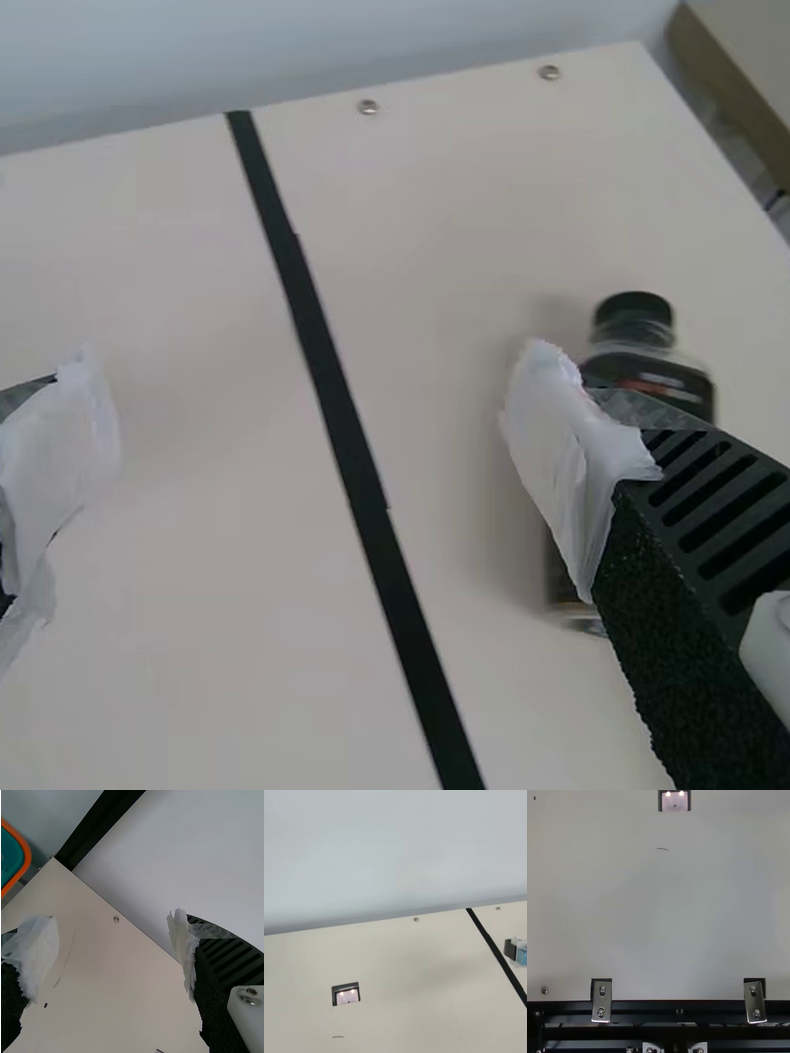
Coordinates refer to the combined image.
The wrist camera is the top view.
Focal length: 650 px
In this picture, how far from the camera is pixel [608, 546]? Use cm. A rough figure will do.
around 9 cm
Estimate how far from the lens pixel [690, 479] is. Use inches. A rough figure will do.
around 3 in
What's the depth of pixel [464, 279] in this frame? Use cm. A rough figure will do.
around 39 cm
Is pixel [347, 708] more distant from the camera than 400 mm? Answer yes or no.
no
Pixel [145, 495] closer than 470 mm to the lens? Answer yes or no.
yes
